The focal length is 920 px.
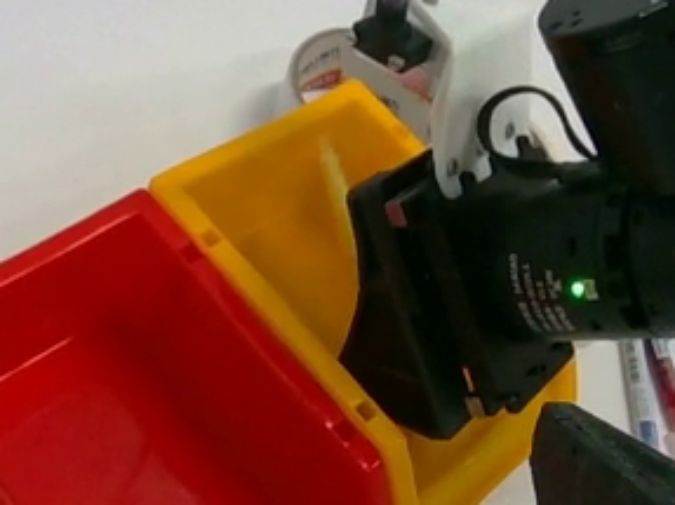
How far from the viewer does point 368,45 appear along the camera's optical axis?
32.2 cm

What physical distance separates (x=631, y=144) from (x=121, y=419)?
0.23m

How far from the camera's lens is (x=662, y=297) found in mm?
268

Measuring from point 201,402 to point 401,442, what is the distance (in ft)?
0.31

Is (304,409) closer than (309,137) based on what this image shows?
Yes

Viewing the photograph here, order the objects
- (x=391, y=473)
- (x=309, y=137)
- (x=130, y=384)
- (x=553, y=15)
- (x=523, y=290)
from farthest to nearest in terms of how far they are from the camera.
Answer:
(x=309, y=137) → (x=130, y=384) → (x=391, y=473) → (x=523, y=290) → (x=553, y=15)

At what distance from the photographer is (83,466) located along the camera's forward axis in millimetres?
362

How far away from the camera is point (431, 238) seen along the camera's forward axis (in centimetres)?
30.6

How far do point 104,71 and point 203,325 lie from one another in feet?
0.61

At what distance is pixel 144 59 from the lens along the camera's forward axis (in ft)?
1.60

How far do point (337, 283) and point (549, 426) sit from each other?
1.015ft

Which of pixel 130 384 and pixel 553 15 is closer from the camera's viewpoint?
pixel 553 15

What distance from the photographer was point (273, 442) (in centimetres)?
35.1

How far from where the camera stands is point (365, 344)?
33.3cm

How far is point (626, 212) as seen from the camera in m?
0.27

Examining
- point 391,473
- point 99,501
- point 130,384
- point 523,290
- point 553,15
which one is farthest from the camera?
point 130,384

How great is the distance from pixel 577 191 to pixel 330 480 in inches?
5.42

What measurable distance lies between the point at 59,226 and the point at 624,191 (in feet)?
0.85

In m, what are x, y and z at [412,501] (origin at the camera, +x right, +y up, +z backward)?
(0.028, -0.092, -0.336)

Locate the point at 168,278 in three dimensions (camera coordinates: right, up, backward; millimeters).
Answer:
(-65, -10, -352)

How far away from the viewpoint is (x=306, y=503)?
35.3 cm

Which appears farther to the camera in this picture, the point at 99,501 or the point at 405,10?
the point at 99,501

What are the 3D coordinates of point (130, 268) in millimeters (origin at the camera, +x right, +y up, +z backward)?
(-83, -7, -364)
